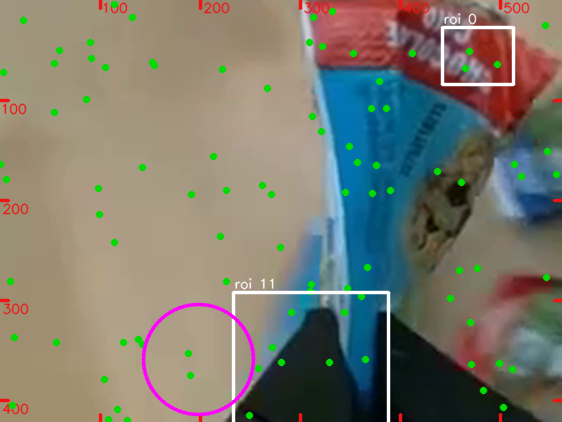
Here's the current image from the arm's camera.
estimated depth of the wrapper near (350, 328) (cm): 9
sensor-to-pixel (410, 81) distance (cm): 10
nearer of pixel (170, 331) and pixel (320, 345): pixel (320, 345)
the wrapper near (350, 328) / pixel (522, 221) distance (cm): 13
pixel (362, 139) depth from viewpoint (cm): 9
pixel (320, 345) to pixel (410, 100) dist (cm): 3
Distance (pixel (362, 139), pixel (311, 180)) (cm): 15
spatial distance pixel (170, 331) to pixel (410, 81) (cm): 16
